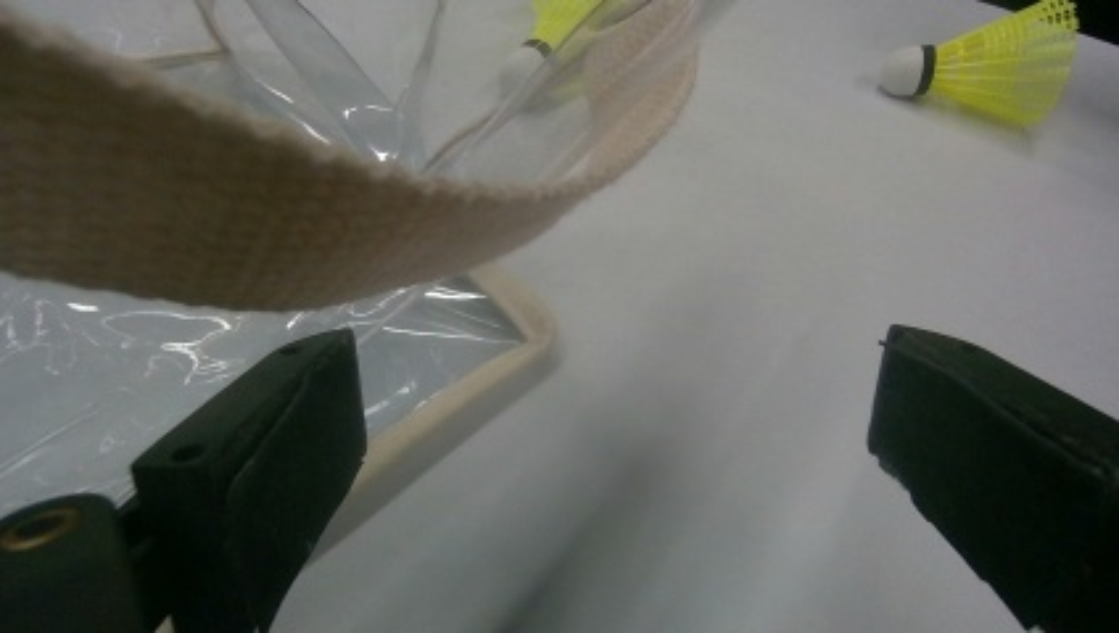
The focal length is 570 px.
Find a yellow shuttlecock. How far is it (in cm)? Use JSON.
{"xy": [1001, 67], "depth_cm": 30.3}
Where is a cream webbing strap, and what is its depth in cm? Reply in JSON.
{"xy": [172, 201], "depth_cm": 4.0}
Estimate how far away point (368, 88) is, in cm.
27.6
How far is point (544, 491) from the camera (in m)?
0.149
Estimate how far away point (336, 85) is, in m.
0.274
